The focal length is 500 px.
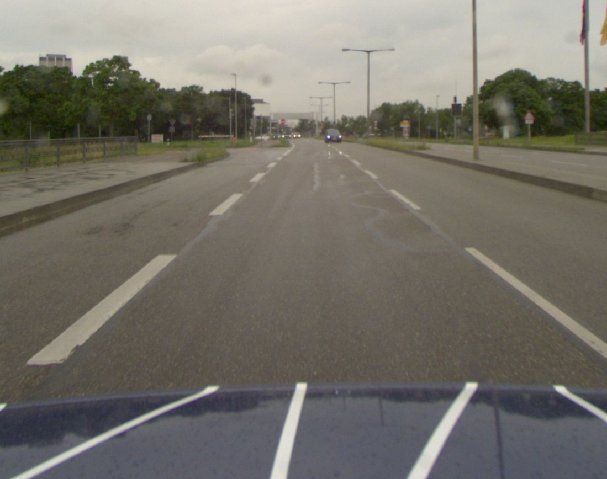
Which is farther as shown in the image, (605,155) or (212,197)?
(605,155)

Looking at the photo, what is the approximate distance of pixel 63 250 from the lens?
7475 mm

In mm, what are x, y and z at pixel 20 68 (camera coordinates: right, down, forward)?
(-32922, -19655, 55407)

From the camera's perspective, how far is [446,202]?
1072cm

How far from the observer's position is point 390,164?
21.5 meters

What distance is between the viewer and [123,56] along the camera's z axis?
53.6 m

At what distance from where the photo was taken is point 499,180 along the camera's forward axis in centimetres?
1444

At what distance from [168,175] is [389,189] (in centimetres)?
849

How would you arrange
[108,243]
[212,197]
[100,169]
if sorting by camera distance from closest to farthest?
1. [108,243]
2. [212,197]
3. [100,169]

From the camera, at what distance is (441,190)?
1260cm

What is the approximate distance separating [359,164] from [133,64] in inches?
1626

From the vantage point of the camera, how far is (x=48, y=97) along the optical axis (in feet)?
180

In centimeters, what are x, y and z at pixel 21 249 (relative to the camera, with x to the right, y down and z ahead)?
(-423, 10, 774)

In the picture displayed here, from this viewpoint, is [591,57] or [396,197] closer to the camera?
[396,197]

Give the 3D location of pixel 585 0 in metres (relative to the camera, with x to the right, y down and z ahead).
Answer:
(33.23, -27.82, 54.60)

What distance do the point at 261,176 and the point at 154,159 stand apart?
10321mm

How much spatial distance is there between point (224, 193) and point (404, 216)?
567cm

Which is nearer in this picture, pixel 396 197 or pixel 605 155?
pixel 396 197

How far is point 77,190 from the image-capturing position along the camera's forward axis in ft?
42.4

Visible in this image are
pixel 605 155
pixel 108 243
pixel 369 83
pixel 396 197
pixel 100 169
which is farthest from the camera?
pixel 369 83

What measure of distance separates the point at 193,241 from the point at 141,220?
2.39 meters

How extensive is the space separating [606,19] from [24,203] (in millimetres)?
59741

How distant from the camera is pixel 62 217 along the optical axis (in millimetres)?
10427
